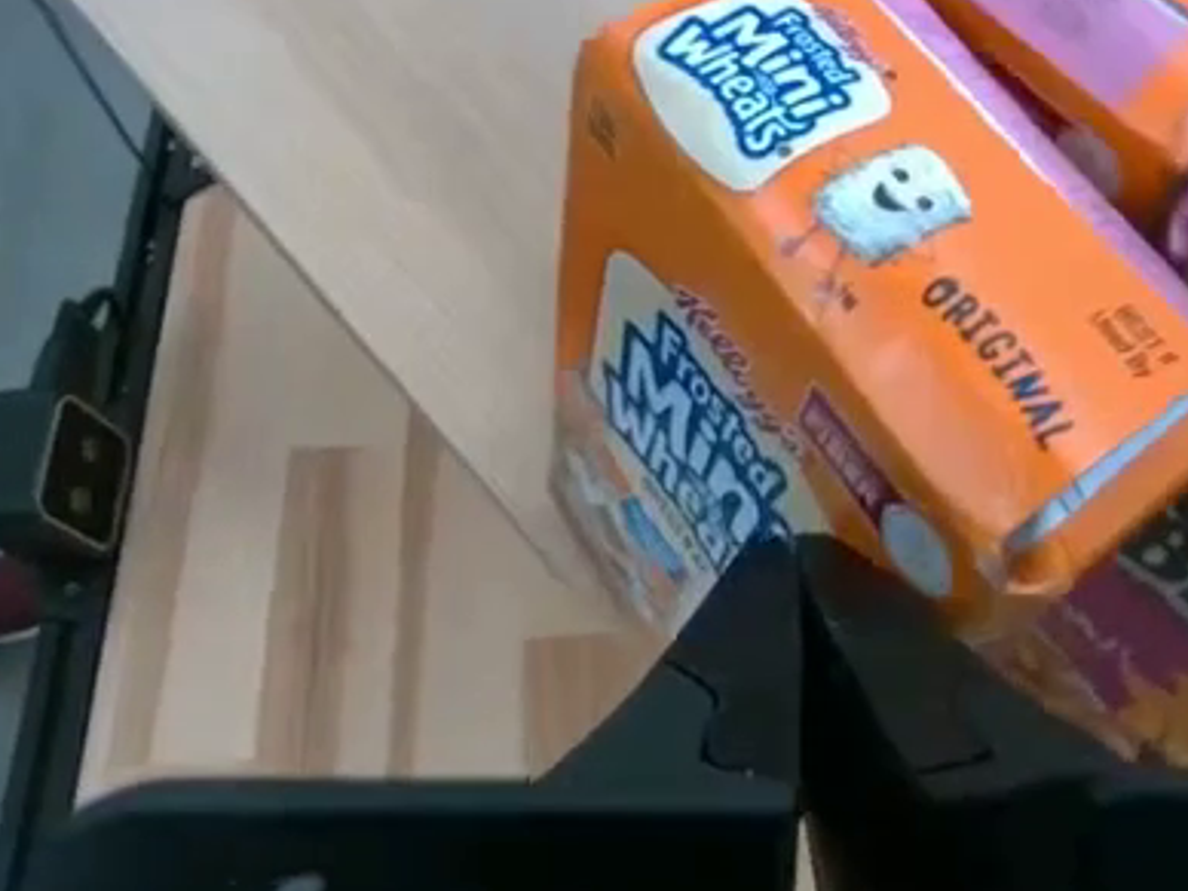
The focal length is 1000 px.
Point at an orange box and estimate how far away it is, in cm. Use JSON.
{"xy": [892, 313], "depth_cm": 8.7}
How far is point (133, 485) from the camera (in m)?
0.354
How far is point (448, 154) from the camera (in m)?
0.245
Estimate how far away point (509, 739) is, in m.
0.327
